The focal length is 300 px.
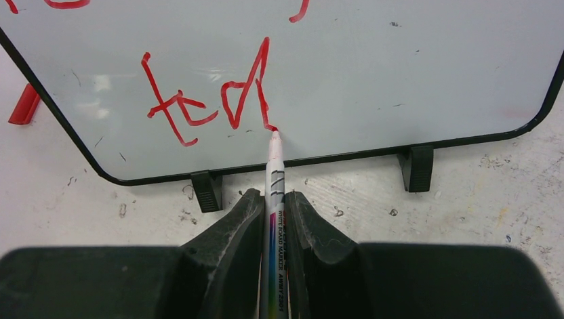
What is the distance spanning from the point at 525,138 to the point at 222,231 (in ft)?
0.712

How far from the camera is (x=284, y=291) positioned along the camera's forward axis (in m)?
0.104

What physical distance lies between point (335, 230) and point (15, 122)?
1.075 ft

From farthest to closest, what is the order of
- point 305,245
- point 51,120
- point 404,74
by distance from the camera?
1. point 51,120
2. point 404,74
3. point 305,245

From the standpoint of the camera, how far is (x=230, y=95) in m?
0.169

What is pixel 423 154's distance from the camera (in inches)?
6.97

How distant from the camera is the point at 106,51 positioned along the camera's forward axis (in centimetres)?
15.5

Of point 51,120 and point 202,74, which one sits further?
point 51,120

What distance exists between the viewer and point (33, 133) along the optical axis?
0.274 m

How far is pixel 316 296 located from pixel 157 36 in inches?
5.89

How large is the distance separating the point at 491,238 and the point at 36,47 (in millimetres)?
288

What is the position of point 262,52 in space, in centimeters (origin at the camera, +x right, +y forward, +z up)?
(-1.0, 15.4, 5.6)

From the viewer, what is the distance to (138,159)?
20.0 cm

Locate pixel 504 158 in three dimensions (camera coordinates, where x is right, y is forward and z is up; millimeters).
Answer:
(150, 197, 1)

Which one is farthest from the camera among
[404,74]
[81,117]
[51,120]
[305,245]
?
[51,120]

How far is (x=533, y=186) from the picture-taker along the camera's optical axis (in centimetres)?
18.9

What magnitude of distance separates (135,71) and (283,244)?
12.4 centimetres

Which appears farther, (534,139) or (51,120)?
(51,120)

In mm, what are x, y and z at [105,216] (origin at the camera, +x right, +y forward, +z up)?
(-143, 236, -46)

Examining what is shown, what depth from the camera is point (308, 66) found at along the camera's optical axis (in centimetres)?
15.8

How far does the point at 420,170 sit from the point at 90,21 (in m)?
0.200

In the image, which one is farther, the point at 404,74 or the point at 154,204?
the point at 154,204

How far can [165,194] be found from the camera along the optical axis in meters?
0.233
